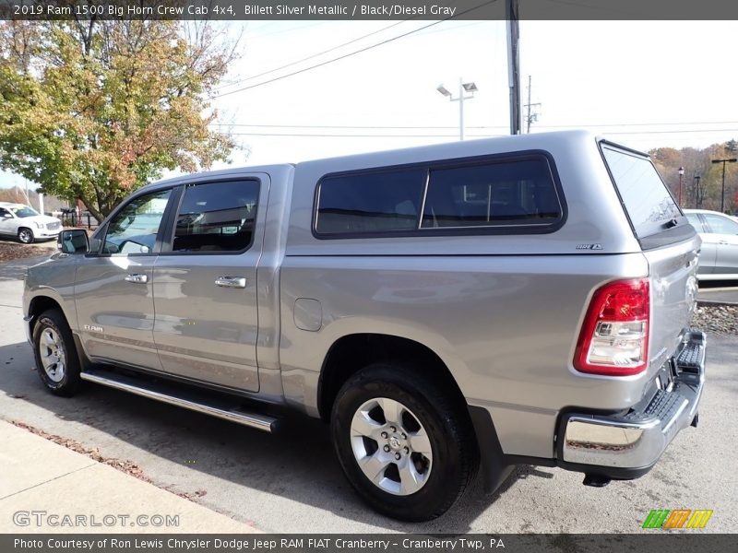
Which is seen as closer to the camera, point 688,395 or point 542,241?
point 542,241

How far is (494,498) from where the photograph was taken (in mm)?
3213

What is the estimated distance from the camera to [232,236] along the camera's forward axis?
3.69 metres

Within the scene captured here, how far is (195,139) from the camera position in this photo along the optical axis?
14.7 metres

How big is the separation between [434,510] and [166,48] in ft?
46.7

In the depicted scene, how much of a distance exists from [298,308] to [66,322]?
9.68 feet

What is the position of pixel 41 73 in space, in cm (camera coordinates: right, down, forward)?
(-835, -518, 1364)

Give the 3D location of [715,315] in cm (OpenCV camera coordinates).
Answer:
(517, 59, 800)

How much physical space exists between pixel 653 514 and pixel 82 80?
570 inches

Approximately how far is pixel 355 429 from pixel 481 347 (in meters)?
0.94

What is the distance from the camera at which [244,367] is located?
11.7 feet

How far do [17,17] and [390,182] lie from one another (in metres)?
15.3

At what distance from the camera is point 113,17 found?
14125 mm

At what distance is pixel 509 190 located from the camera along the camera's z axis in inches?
104

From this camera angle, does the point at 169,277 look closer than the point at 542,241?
No

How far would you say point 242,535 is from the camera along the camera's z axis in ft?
8.96

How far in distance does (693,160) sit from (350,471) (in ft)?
285

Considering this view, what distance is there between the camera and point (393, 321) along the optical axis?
9.29 feet

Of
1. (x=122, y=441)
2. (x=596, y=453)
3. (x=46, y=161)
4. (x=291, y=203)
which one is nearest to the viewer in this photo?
(x=596, y=453)

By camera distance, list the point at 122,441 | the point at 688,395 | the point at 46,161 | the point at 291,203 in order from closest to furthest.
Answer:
the point at 688,395 → the point at 291,203 → the point at 122,441 → the point at 46,161

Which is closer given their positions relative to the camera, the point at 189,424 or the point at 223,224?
the point at 223,224

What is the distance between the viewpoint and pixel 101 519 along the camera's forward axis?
9.48ft

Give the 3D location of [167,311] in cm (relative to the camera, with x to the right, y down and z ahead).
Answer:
(-150, 26, 398)
